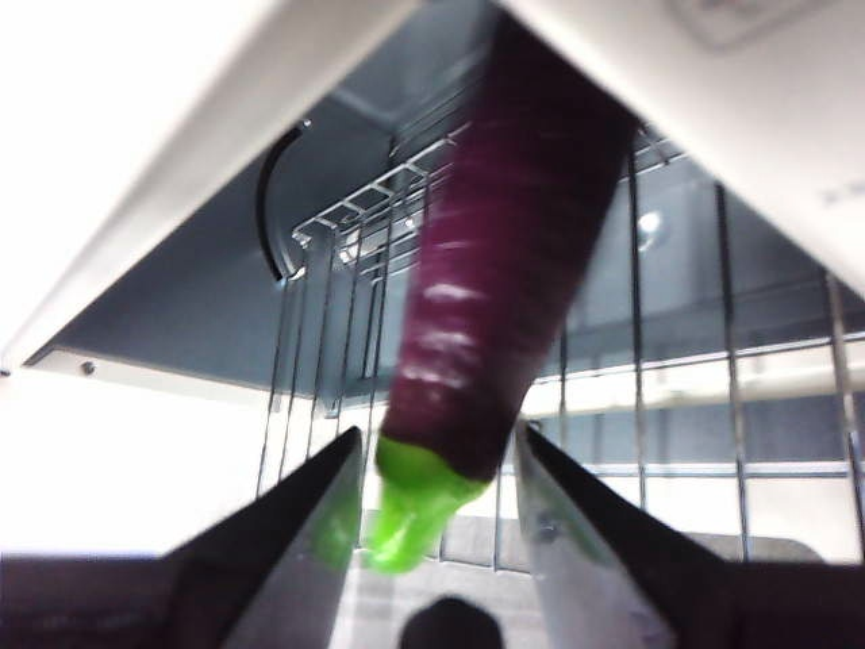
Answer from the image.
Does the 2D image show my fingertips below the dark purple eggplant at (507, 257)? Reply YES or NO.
YES
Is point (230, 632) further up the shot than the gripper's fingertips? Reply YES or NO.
NO
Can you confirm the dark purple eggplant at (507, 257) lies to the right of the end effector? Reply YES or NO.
YES
